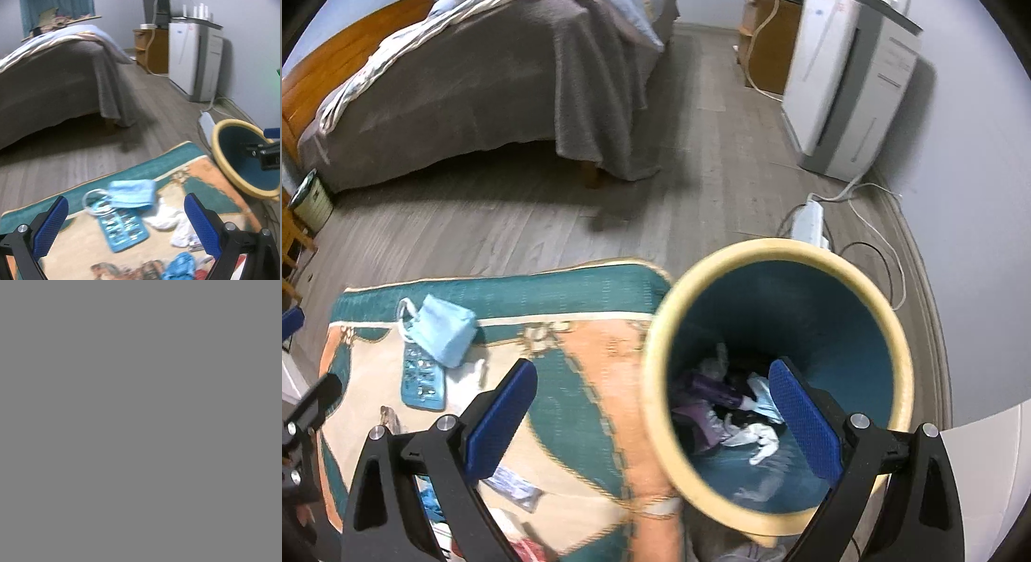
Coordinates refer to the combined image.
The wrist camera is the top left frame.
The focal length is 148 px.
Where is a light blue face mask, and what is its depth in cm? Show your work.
Location: (131, 193)
Opposite edges: (108, 194), (155, 194)
Apparent size = 155 - 108 = 47 px
Physical size ≈ 7.9 cm
Depth = focal length · physical size / apparent size = 148 · 7.9 / 47 = 24.9 cm
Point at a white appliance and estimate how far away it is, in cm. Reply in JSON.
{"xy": [196, 61], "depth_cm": 70.8}
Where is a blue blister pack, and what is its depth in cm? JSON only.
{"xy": [123, 229], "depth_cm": 22.1}
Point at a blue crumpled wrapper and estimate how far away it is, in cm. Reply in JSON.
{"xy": [177, 268], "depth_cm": 15.5}
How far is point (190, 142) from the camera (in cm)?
34.4
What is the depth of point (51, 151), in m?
0.695
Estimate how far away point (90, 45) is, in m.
0.436
